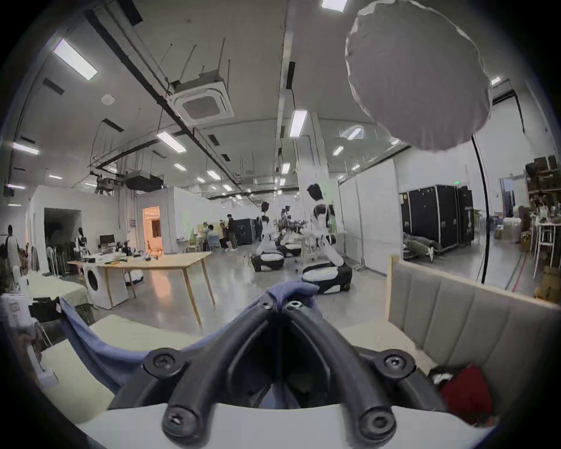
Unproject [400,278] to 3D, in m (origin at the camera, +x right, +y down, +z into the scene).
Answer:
(0.563, 0.254, 0.624)

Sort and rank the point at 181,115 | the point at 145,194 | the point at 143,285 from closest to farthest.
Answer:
the point at 181,115 < the point at 143,285 < the point at 145,194

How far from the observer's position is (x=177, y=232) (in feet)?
19.890

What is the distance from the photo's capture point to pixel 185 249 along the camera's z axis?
6.203 metres

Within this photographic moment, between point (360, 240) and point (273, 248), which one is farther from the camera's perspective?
point (273, 248)

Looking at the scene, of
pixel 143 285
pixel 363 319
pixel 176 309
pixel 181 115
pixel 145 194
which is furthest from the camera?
pixel 145 194

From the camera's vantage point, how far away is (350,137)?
21.724 feet

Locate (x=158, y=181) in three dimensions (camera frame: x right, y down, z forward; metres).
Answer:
(-5.181, -1.810, 5.635)

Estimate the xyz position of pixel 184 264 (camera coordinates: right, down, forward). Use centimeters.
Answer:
(-98.9, 41.1, 149.4)

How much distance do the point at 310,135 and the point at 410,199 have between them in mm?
4157

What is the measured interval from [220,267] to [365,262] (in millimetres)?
3594

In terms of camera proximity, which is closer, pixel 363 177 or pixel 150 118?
pixel 363 177

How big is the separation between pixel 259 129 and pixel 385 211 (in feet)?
19.776

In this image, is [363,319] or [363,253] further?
[363,253]

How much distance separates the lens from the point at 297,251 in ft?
15.238

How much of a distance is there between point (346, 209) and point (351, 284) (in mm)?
1741

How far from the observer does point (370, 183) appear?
2.434 m

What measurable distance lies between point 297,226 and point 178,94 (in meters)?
2.844

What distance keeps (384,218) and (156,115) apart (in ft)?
22.288

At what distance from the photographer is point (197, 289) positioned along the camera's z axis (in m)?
2.769

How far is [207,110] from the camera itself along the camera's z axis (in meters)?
2.403

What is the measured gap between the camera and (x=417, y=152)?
4.800 m

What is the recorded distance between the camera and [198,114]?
2459mm
